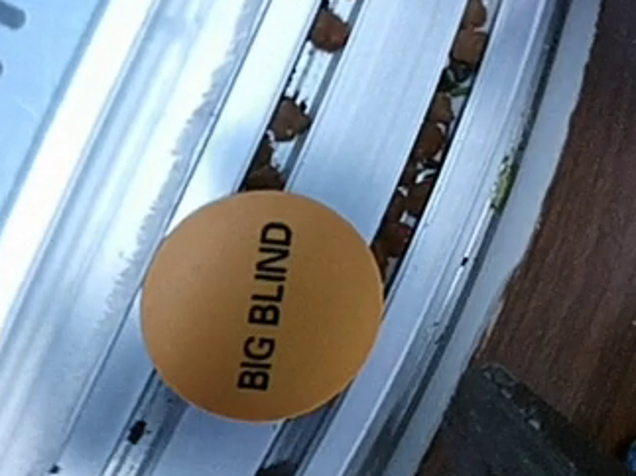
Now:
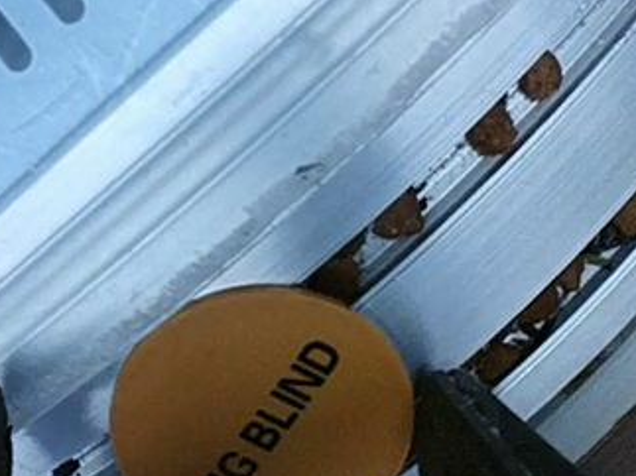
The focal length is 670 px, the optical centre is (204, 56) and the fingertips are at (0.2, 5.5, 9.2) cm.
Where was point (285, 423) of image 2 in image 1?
[277, 296]
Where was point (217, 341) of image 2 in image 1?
[197, 256]
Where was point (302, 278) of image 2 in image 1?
[236, 187]
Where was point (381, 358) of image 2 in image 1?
[322, 216]
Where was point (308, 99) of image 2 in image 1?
[184, 59]
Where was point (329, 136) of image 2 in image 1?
[207, 79]
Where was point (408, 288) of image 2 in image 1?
[316, 164]
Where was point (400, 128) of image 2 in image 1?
[256, 54]
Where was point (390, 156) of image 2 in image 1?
[258, 77]
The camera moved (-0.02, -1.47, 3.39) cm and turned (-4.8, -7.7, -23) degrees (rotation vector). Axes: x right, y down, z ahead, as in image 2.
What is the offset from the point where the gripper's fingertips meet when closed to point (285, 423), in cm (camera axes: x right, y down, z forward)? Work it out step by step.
Same point in image 1: (277, 296)
Lens distortion: too large to triangulate
Depth ~ 9.2 cm
Right of the camera ~ 1.2 cm
Down from the camera ~ 5.6 cm
Offset = (right, down, depth) - fingertips = (1.2, 5.6, 9.2) - (0.2, 5.5, 9.2) = (1.0, 0.1, 0.0) cm
Between the fingers? yes
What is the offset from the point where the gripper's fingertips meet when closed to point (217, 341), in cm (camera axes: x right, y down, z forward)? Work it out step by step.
Same point in image 1: (197, 256)
Lens distortion: noticeable, but triangulation still works here
Without the rotation = (197, 256) rotated by (4.8, 7.7, 23) degrees = (219, 197)
Shift in y = 197 - 341 = -144 px
Pixels from centre = 197 - 56 = 141 px
Depth = (focal length * move down - pixels from centre * move ahead) / shift = (670 * (-1.47) - 141 * 3.39) / (-144) = (-984.9 - 477.99) / (-144) = -1462.89 / (-144) = 10.2 cm
Right of the camera ~ 0.2 cm
Down from the camera ~ 4.6 cm
Offset = (right, down, depth) - fingertips = (0.2, 4.6, 10.2) - (0.2, 5.5, 9.2) = (0.0, -0.9, 1.0) cm
Between the fingers? maybe
